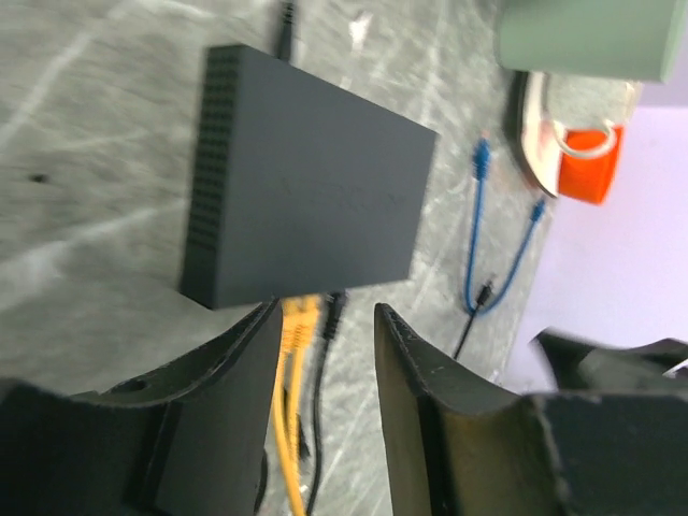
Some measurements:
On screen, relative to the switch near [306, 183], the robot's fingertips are lower.
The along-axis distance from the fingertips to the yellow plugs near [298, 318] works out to 3.5 centimeters.
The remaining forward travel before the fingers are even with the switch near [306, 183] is 6.4 centimeters.
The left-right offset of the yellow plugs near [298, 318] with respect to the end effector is 1.8 centimeters left.
